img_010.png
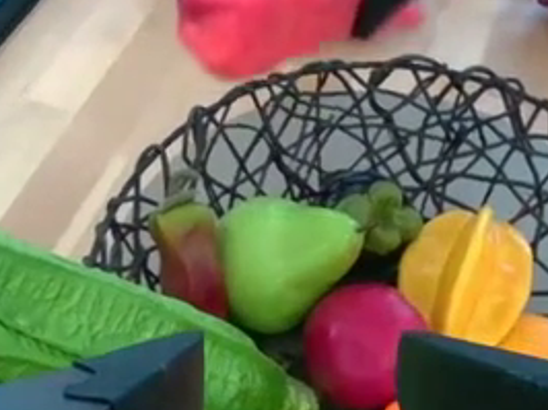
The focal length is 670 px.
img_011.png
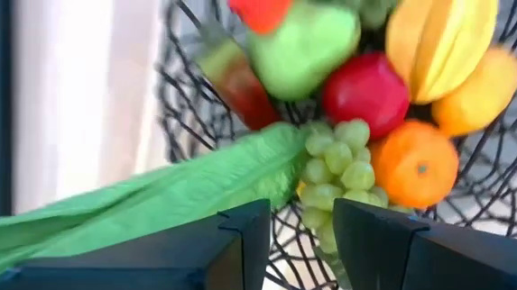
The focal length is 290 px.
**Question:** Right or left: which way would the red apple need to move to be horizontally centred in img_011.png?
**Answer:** left

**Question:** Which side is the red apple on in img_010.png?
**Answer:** right

